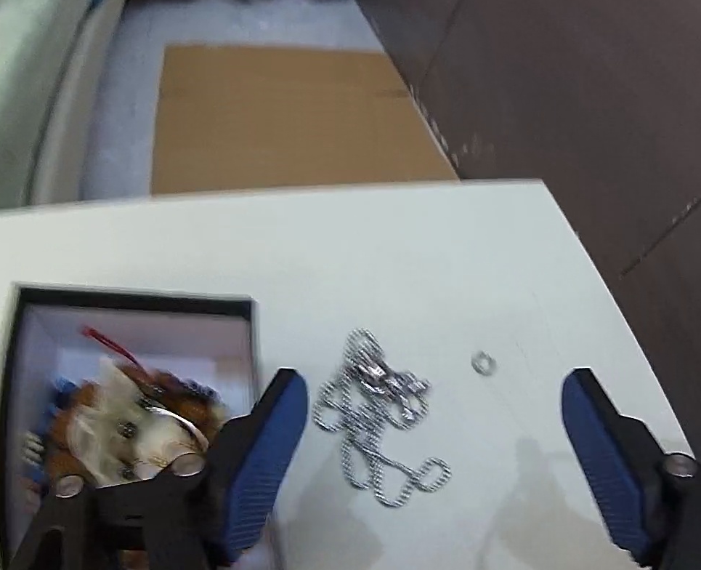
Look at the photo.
camera-to-surface at column 220, row 45 distance - 1.070 m
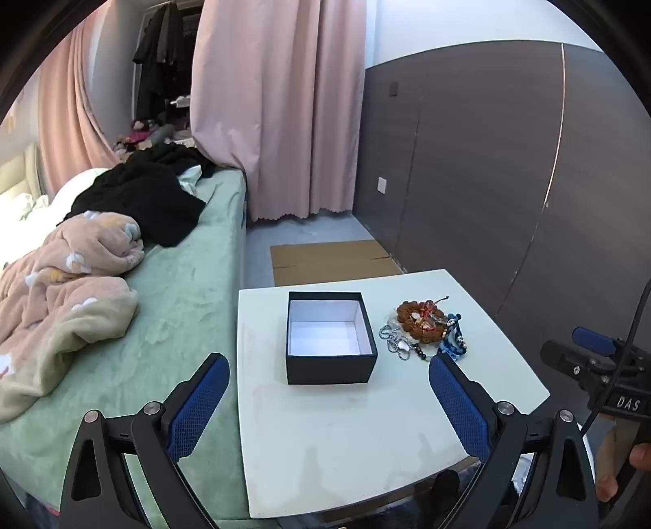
camera-to-surface at column 355, row 278 distance - 1.225 m
